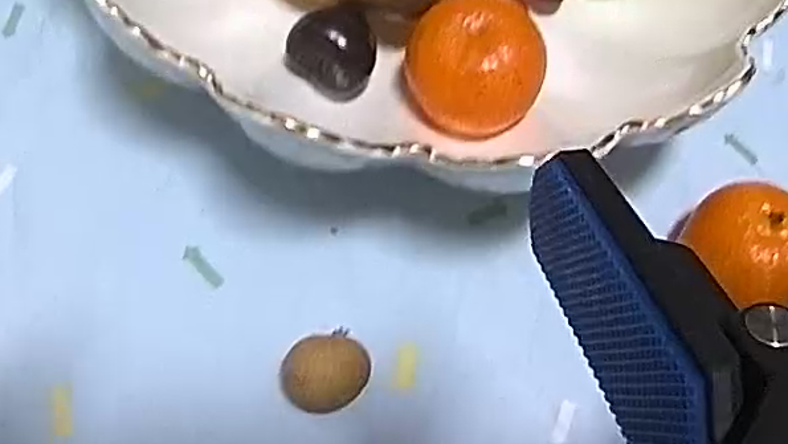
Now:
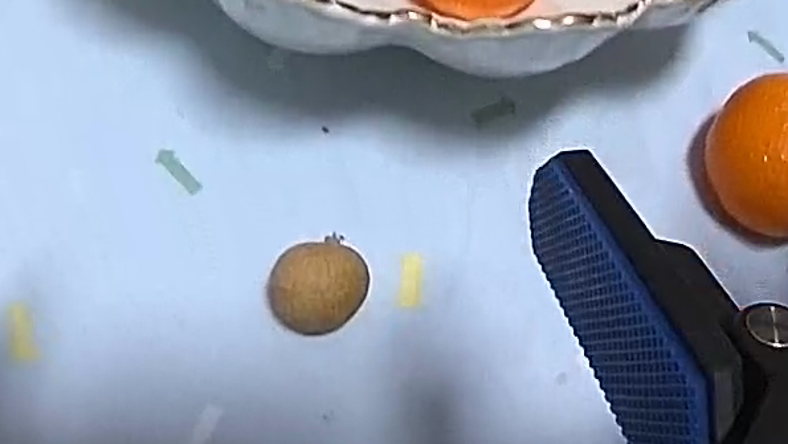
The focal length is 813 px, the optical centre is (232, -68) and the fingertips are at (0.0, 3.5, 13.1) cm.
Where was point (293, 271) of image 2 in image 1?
[304, 360]
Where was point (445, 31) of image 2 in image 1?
[442, 162]
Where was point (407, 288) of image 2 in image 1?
[403, 374]
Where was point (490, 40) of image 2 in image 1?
[481, 172]
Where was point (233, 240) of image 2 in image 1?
[250, 331]
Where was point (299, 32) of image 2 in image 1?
[312, 156]
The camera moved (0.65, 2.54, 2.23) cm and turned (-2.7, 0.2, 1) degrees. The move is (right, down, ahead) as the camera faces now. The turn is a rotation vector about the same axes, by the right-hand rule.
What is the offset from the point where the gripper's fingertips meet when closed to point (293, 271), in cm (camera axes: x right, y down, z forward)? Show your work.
Same point in image 1: (304, 360)
Lens distortion: too large to triangulate
Estimated depth ≈ 17.3 cm
Right of the camera ≈ 1.4 cm
Down from the camera ≈ 7.7 cm
From the fingertips = (right, down, depth) − fingertips = (1.4, 7.7, 17.3) − (0.0, 3.5, 13.1) = (1.4, 4.2, 4.2) cm
Is that point where the fingertips would close? no
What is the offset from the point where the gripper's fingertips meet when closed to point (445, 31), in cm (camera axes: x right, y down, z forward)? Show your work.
Same point in image 1: (442, 162)
Lens distortion: too large to triangulate
Estimated depth ≈ 16.7 cm
Right of the camera = (x − centre x) × depth / focal length = (445 − 232) × 16.7 / 813 = 4.4 cm
Down from the camera = (y − centre y) × depth / focal length = (31 − (-68)) × 16.7 / 813 = 2.0 cm
From the fingertips = (right, down, depth) − fingertips = (4.4, 2.0, 16.7) − (0.0, 3.5, 13.1) = (4.4, -1.5, 3.6) cm
Is that point where the fingertips would close? no
